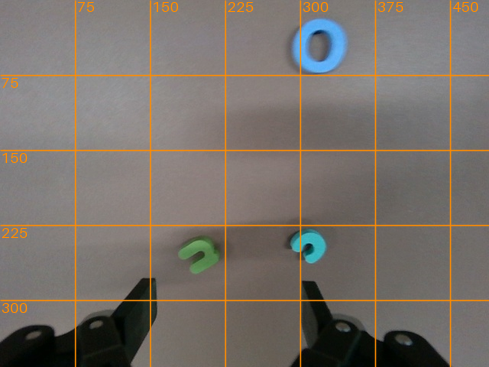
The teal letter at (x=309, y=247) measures 27 millimeters across.
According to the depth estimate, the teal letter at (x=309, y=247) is 232 millimeters from the camera.
